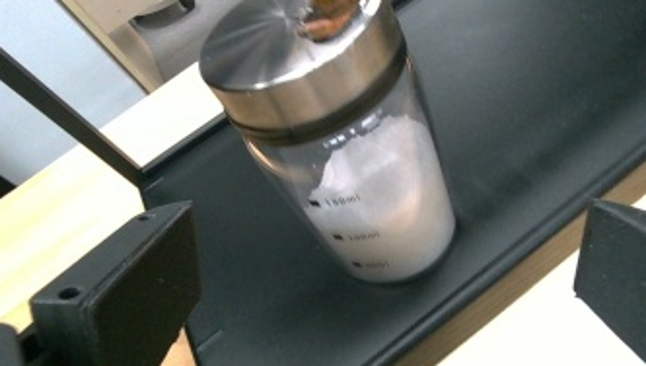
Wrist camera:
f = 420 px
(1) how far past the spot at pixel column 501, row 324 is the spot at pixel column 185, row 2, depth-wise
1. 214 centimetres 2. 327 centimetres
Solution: 1
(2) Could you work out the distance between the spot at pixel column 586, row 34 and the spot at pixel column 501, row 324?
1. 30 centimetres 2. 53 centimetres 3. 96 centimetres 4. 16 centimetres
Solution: 4
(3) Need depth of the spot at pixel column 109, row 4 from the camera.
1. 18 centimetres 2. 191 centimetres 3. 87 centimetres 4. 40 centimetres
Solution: 2
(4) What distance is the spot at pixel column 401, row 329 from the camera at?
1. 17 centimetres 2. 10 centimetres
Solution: 1
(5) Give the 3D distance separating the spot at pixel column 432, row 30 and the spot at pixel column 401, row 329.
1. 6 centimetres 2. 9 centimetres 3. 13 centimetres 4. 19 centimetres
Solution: 4
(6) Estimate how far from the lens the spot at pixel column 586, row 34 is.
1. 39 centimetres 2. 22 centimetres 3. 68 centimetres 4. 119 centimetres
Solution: 2
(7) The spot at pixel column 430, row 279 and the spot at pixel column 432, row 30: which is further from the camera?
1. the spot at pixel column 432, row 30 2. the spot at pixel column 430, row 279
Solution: 1
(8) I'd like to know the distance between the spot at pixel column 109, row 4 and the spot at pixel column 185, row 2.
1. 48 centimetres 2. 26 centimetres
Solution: 1
